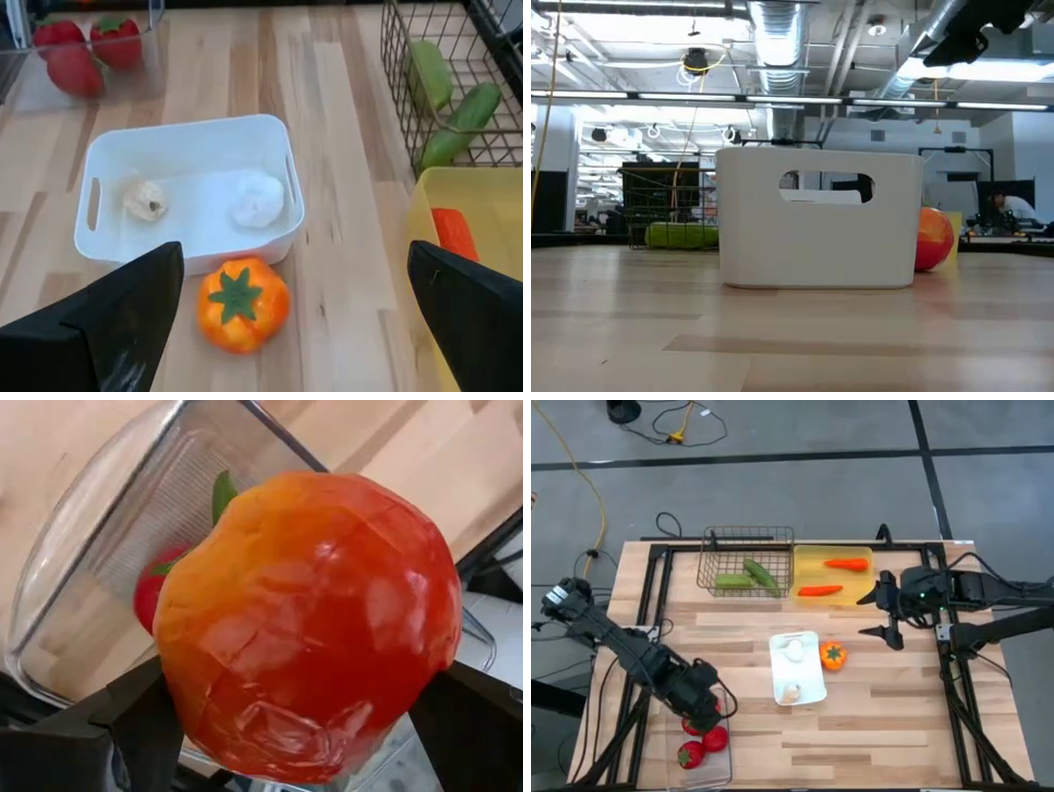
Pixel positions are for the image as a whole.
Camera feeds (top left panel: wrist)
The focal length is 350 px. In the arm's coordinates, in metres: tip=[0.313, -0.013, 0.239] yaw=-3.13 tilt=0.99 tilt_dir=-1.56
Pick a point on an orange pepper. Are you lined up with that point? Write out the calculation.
Orange pepper: at (243, 303)
Where the gripper would land if lowered vertically: (277, 381)
Gap right in the picture: about -0.027 m
Gap up in the picture: about 0.048 m
Picture right, in the arm's axes = (cos(yaw), sin(yaw)) = (cos(-3.13), sin(-3.13)) = (-1.000, -0.012)
Picture up, in the arm's axes = (-sin(yaw), cos(yaw)) = (0.012, -1.000)
Move = gap right * picture right + gap up * picture up = -0.027 * (-1.000, -0.012) + 0.048 * (0.012, -1.000) = (0.028, -0.048) m
Goal = tip + move = (0.313, -0.013) + (0.028, -0.048) = (0.341, -0.061) m
Length of the move = sqrt(0.028^2 + (-0.048)^2) = 0.056 m
Lined up (within 0.02 m)? 0.056 >= 0.02, so no
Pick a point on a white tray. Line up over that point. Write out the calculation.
White tray: at (182, 136)
Where the gripper would land if lowered vertically: (277, 381)
Gap right in the picture: about -0.100 m
Gap up in the picture: about 0.230 m
Picture right, in the arm's axes = (cos(yaw), sin(yaw)) = (cos(-3.13), sin(-3.13)) = (-1.000, -0.012)
Picture up, in the arm's axes = (-sin(yaw), cos(yaw)) = (0.012, -1.000)
Move = gap right * picture right + gap up * picture up = -0.100 * (-1.000, -0.012) + 0.230 * (0.012, -1.000) = (0.103, -0.229) m
Goal = tip + move = (0.313, -0.013) + (0.103, -0.229) = (0.416, -0.242) m
Length of the move = sqrt(0.103^2 + (-0.229)^2) = 0.251 m
Lined up before the move (within 0.02 m)? 0.251 >= 0.02, so no
